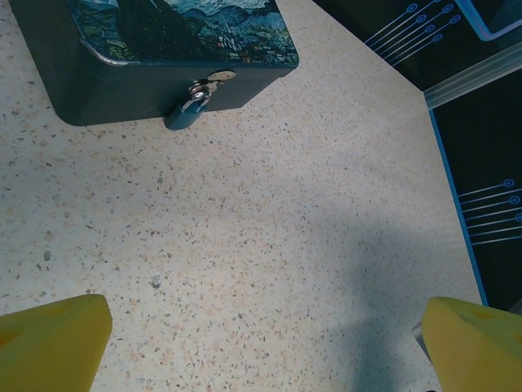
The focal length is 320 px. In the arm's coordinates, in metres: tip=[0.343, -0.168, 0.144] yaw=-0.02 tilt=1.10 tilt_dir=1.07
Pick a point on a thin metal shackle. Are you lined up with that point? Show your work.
Thin metal shackle: pixel (196, 97)
Spot straight below the gripper: (112, 324)
Offset right in the picture ≈ 0.012 m
Offset up in the picture ≈ 0.147 m
Picture right, in the arm's axes = (cos(yaw), sin(yaw)) = (cos(-0.02), sin(-0.02)) = (1.000, -0.020)
Picture up, in the arm's axes = (-sin(yaw), cos(yaw)) = (0.020, 1.000)
Move = offset right * picture right + offset up * picture up = 0.012 * (1.000, -0.020) + 0.147 * (0.020, 1.000) = (0.015, 0.147) m
Target = tip + move = (0.343, -0.168) + (0.015, 0.147) = (0.358, -0.021) m
Length of the move = sqrt(0.015^2 + 0.147^2) = 0.148 m
Lined up (within 0.02 m)? 0.148 >= 0.02, so no
